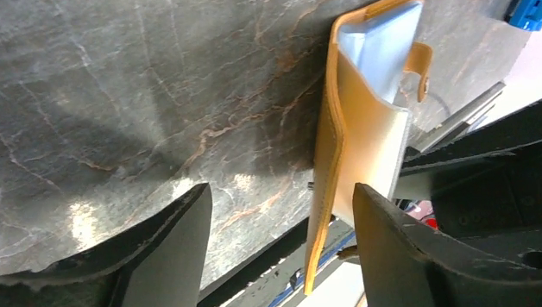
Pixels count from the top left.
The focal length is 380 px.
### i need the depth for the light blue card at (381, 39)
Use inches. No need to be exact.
That's 7 inches.

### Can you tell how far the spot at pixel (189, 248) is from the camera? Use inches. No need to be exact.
Roughly 4 inches from the viewpoint.

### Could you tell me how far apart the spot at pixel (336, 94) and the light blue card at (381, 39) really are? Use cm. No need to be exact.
They're about 5 centimeters apart.

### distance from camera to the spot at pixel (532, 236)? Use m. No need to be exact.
Looks like 0.15 meters.

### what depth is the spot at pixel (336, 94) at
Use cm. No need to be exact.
Maybe 15 centimeters.

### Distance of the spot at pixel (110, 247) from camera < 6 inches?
yes

